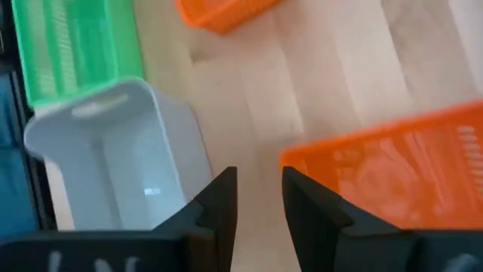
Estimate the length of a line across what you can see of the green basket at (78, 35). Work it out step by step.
Physical span ~ 12.2 cm
Opposite edges: (20, 53), (136, 35)
Span in the image = sqrt((136 - 20)**2 + (53 - 35)**2) = 117 px
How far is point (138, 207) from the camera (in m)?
0.277
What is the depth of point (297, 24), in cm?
23.4
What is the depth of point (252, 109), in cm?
24.5
